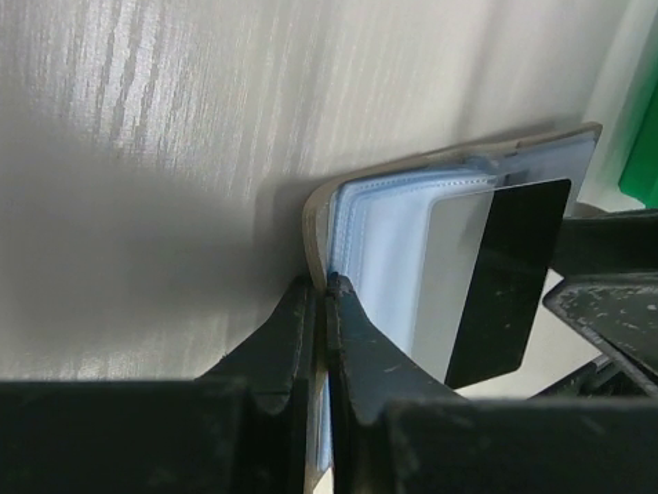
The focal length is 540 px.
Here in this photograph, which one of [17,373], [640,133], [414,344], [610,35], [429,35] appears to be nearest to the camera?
[17,373]

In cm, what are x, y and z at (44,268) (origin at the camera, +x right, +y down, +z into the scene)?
(-5.2, 0.4, 9.7)

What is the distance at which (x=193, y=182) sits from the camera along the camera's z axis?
11.0cm

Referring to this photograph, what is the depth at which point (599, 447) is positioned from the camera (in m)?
0.032

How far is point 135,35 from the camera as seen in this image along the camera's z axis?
0.291 ft

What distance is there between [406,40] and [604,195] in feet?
0.655

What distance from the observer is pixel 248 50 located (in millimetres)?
104

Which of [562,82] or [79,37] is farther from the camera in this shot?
[562,82]

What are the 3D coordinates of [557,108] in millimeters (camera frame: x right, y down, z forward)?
(88, -53, 206)

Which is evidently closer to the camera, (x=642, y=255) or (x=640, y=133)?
(x=642, y=255)

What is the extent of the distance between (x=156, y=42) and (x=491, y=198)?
0.116 meters

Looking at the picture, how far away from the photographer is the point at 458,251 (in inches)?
6.86

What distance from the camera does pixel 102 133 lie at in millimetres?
92

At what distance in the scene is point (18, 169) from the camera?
0.282 feet

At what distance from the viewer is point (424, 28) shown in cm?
13.6

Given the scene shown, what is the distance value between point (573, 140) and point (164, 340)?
15.8cm

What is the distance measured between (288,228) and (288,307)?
0.085ft

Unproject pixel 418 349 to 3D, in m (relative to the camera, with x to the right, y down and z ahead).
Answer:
(0.030, 0.035, 0.186)

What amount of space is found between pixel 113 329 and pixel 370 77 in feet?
0.271

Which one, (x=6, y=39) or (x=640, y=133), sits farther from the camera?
(x=640, y=133)

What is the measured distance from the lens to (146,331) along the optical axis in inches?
4.70

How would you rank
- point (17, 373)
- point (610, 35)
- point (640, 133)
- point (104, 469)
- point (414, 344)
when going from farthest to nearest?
point (640, 133) > point (610, 35) > point (414, 344) > point (17, 373) > point (104, 469)
